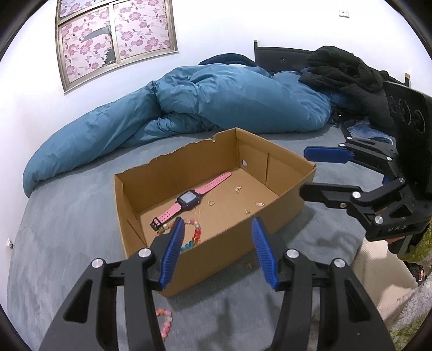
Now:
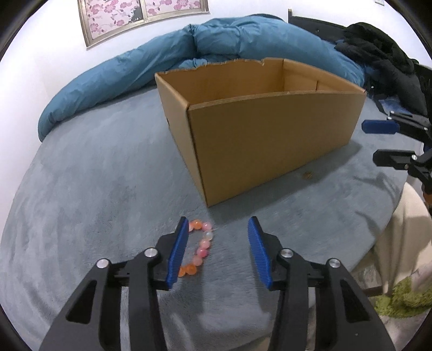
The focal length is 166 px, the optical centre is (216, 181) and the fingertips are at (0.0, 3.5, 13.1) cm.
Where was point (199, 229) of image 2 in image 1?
[162, 314]
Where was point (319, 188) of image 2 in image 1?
[256, 276]
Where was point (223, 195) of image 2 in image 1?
[179, 288]
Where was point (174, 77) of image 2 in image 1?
[129, 175]
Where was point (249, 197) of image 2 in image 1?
[197, 290]
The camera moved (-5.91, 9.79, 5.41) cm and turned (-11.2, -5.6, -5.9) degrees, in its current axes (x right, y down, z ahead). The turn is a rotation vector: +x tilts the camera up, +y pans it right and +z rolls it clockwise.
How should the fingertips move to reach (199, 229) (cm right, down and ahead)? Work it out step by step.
Same point in image 1: (162, 314)
Lens distortion: too large to triangulate
Depth ≈ 15.9 cm
Right of the camera = (x - centre x) · depth / focal length = (199 - 216) · 15.9 / 166 = -1.6 cm
Down from the camera = (y - centre y) · depth / focal length = (229 - 181) · 15.9 / 166 = 4.6 cm
Offset = (right, down, depth) - fingertips = (-1.6, 4.6, 15.9) - (0.0, 3.5, 13.1) = (-1.6, 1.1, 2.8) cm
Between the fingers? no
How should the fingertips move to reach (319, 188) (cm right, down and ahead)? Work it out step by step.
Same point in image 1: (256, 276)
Lens distortion: too large to triangulate
Depth ≈ 18.1 cm
Right of the camera ≈ 13.0 cm
Down from the camera ≈ 0.8 cm
Offset = (right, down, depth) - fingertips = (13.0, 0.8, 18.1) - (0.0, 3.5, 13.1) = (13.0, -2.7, 5.0) cm
Between the fingers? no
